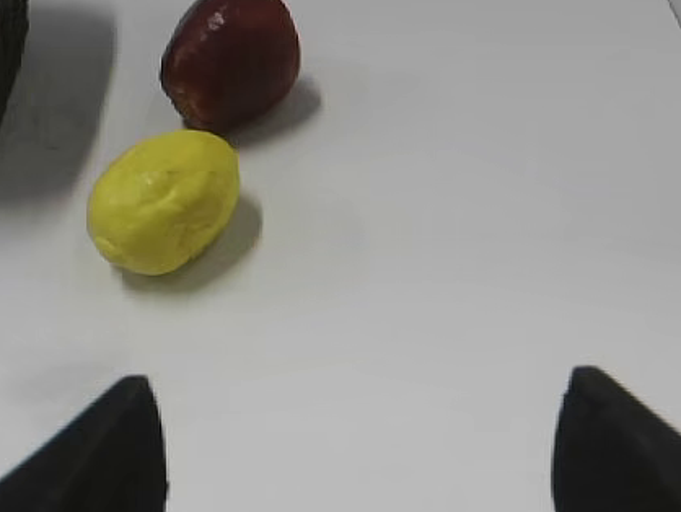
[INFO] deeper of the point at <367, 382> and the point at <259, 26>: The point at <259, 26>.
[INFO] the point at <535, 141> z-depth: 48cm.
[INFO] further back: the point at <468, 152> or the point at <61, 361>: The point at <468, 152>.
